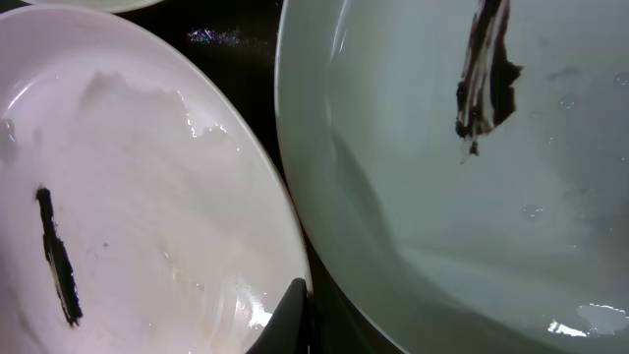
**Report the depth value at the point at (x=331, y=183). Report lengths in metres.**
Approximately 0.107 m.

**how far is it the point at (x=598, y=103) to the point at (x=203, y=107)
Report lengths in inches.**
Best guess: 4.7 in.

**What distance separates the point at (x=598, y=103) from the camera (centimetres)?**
I'd say 8.8 cm.

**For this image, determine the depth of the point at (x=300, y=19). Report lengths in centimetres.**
The camera is 9.6 cm from the point at (x=300, y=19).

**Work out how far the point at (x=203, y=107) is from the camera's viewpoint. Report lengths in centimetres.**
It's roughly 11.0 cm from the lens.

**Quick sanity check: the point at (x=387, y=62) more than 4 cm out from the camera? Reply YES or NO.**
YES

